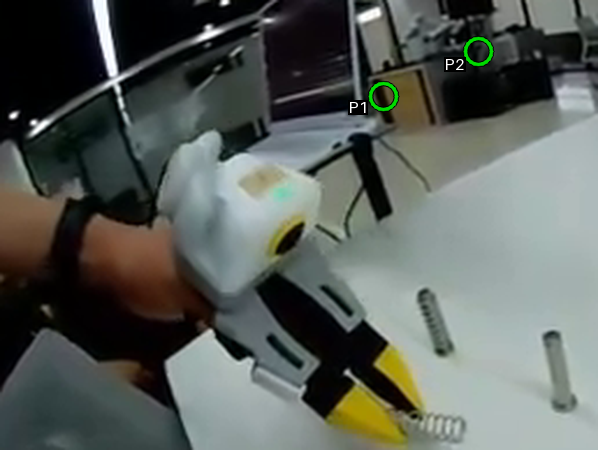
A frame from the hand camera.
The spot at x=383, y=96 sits 545.8 cm from the camera.
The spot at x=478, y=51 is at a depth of 490.3 cm.
